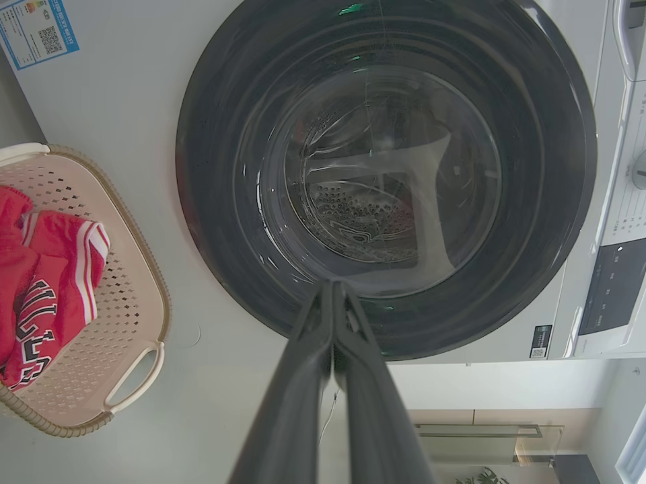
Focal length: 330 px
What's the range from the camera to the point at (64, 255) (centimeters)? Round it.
38 cm
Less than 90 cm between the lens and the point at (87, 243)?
Yes
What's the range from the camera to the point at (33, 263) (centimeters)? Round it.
36 cm
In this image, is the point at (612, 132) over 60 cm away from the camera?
No
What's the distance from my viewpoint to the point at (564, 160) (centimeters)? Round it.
32 cm
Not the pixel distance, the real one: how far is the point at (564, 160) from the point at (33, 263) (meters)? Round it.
0.57 m
